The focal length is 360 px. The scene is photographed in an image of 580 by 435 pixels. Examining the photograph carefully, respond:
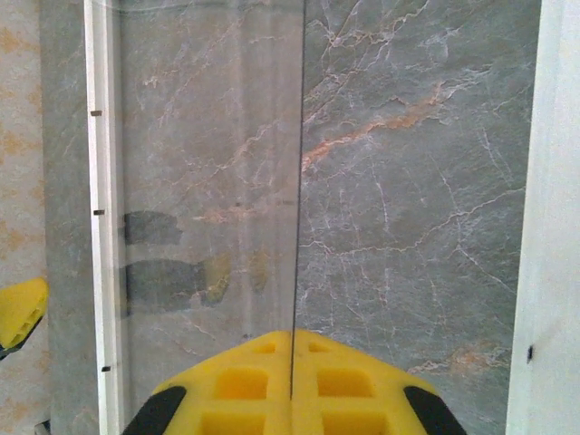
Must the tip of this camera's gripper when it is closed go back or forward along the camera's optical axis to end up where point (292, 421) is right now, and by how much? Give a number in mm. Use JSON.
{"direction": "back", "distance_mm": 39}

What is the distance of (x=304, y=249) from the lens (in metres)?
0.185

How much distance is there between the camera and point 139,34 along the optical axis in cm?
28.3

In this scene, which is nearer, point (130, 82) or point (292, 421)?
point (292, 421)

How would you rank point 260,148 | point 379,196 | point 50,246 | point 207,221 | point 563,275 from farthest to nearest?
point 50,246
point 207,221
point 260,148
point 379,196
point 563,275

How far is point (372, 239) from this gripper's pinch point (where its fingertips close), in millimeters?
78

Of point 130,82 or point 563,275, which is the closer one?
point 563,275

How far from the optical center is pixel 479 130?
127 mm

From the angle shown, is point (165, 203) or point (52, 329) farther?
point (52, 329)

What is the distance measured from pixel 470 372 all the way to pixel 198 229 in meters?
0.181

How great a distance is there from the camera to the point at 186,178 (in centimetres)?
25.2

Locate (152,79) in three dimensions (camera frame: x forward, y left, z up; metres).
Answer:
(0.274, 0.110, 0.105)

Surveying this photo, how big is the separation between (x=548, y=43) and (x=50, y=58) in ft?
1.679

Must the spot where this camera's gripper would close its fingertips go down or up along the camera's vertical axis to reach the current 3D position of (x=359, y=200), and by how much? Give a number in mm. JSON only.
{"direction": "up", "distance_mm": 41}

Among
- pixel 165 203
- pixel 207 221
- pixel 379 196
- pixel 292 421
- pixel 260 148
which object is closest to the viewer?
pixel 292 421

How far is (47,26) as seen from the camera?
42.7 centimetres

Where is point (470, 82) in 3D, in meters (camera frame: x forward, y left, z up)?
(0.128, -0.065, 0.048)

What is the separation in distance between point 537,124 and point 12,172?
638 millimetres

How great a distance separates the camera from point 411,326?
0.149 m

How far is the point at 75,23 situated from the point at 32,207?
1.015 feet

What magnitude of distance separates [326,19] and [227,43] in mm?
73

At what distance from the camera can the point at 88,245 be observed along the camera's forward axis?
0.384 metres

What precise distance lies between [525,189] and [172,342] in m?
0.261

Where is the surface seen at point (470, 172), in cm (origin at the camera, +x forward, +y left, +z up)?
(13.0, -6.5, 1.5)

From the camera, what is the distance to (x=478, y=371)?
0.437 feet

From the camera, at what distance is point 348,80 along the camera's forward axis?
0.530ft

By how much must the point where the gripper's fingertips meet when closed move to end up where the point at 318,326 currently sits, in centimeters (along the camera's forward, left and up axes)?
(8.9, -1.2, -2.3)
